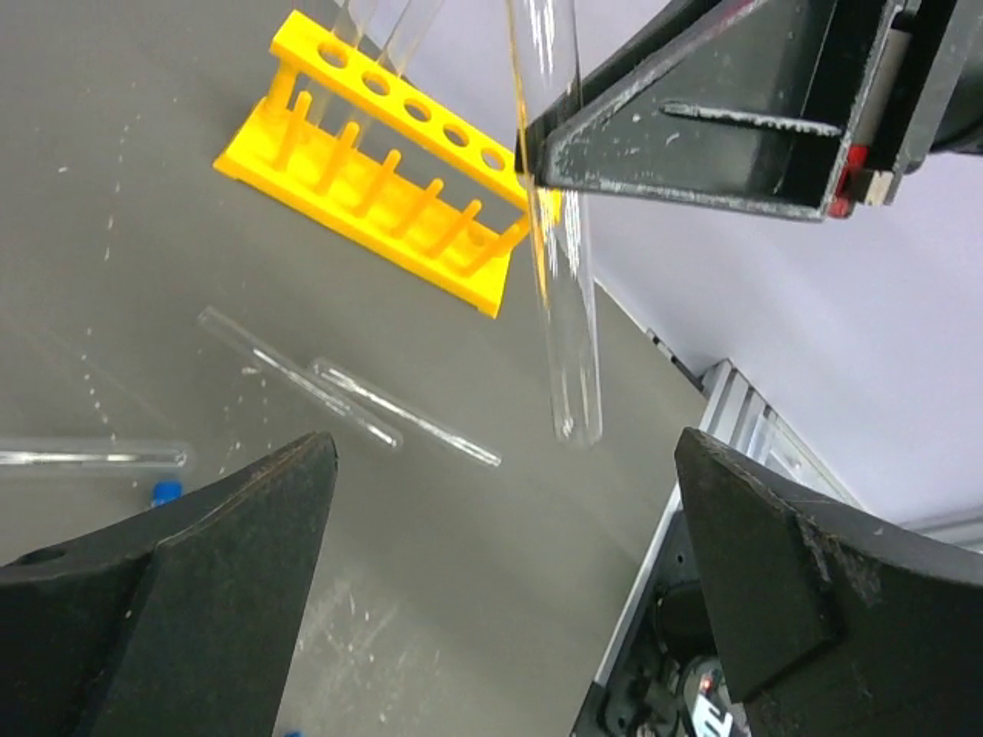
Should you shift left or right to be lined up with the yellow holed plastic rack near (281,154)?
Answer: Left
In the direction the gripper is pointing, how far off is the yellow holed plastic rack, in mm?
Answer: Approx. 302 mm
